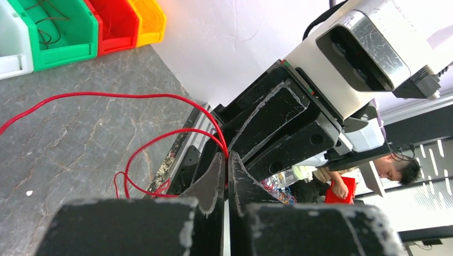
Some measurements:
**Question:** What lateral correction lines the TCP up with the white bin near (16,58)? Round it. Don't use digits.
**Answer:** Left by twenty-nine centimetres.

**Question:** How far from the camera would you say the white bin near (16,58) is? Round it. Don't use digits.
**Answer:** Thirty-one centimetres.

